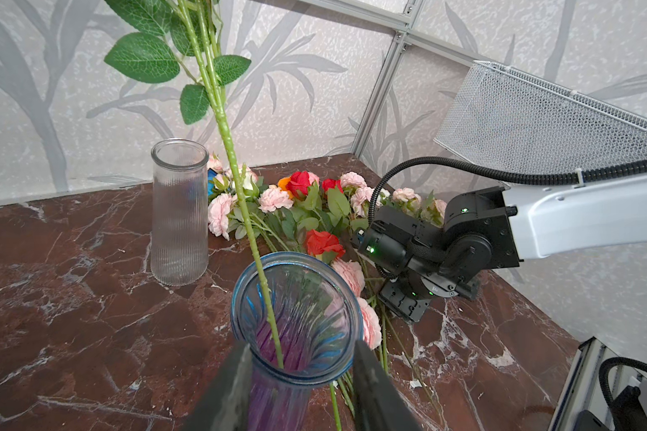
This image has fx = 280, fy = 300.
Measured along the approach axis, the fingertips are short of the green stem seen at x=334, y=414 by 15 centimeters.
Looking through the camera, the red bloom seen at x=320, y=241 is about 51 centimeters away.
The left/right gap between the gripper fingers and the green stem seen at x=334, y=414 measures 5 centimeters right.
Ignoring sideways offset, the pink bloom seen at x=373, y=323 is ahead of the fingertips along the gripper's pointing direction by 21 centimeters.
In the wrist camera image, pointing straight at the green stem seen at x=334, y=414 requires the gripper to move down.
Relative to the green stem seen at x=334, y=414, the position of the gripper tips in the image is higher.
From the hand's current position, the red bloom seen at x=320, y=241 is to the right.
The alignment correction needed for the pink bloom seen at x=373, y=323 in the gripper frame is 10 centimeters right and 23 centimeters down.
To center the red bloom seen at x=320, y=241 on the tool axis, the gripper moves 4 centimeters right and 21 centimeters down.
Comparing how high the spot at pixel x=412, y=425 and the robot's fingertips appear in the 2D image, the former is lower.
